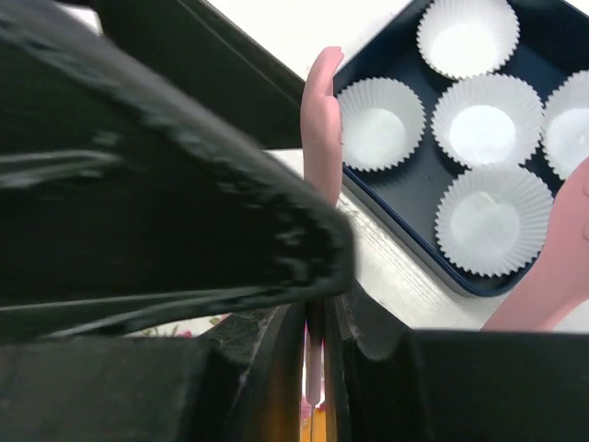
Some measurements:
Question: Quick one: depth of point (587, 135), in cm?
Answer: Estimated at 28.1 centimetres.

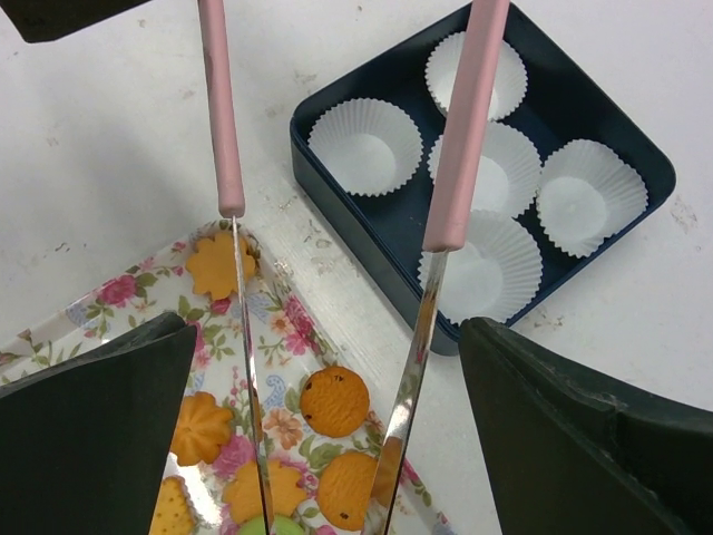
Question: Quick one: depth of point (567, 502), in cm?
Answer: Estimated at 8.5 centimetres.

